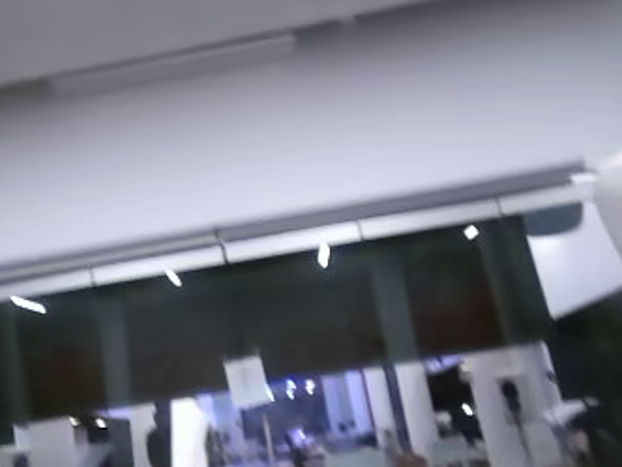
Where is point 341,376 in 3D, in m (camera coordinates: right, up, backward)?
(0.152, -0.693, -3.093)

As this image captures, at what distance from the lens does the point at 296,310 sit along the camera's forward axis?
311.5 centimetres

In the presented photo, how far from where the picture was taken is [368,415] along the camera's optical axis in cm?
307.9

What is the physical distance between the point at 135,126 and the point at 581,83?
2.032m

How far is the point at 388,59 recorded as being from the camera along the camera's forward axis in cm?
307.5

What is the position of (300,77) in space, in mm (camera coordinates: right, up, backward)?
(-54, 704, -3003)

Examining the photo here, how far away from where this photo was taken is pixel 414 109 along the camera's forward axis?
9.991ft

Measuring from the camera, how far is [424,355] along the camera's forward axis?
10.472ft

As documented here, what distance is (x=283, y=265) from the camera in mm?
3153

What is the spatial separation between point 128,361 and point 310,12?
1724mm

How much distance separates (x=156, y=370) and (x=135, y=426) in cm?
27.6

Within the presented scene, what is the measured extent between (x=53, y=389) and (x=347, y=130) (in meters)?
1.804

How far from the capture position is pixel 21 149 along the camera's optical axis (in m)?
2.743

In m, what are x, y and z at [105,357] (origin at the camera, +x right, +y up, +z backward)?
(-0.961, -0.578, -2.863)

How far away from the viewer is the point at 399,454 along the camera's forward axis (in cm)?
307.0

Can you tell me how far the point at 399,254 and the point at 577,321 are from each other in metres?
0.930

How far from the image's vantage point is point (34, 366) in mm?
2789

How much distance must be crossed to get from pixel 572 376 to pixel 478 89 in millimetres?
1461
